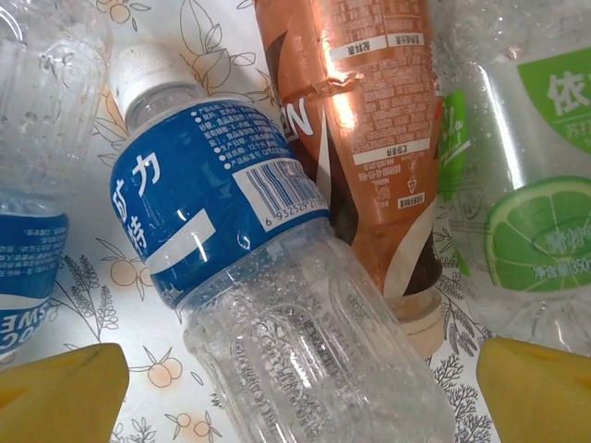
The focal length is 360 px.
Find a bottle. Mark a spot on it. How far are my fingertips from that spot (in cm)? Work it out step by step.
Where the fingertips would meet: at (302, 358), depth ~ 9.3 cm
Bottle: at (300, 345), depth ~ 9.0 cm
Forward = object depth - fingertip depth = 9.0 - 9.3 = -0.3 cm
Right of the fingertips ~ -0.1 cm
Down from the fingertips ~ -0.4 cm
Straight-line distance = sqrt(forward**2 + right**2 + down**2) = sqrt((-0.3)**2 + (-0.1)**2 + (-0.4)**2) = 0.5 cm
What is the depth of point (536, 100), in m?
0.111
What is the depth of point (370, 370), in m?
0.091
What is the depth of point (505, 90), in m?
0.114
